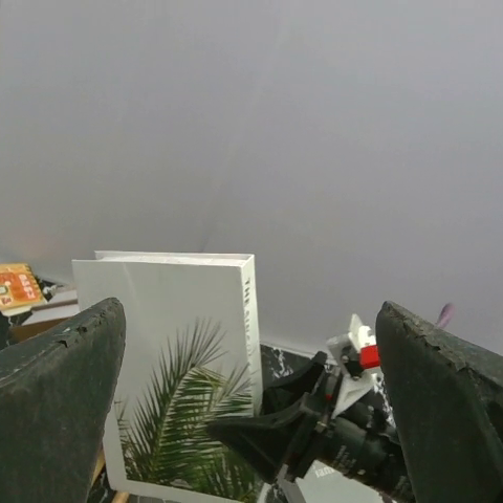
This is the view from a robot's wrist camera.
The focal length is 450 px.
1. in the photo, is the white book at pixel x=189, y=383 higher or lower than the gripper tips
The white book at pixel x=189, y=383 is lower in the photo.
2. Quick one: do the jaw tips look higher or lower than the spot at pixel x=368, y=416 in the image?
In the image, the jaw tips appear higher than the spot at pixel x=368, y=416.
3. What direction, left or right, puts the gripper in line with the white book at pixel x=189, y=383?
My answer: left.
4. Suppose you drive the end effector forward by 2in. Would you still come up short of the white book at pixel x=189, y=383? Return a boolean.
true
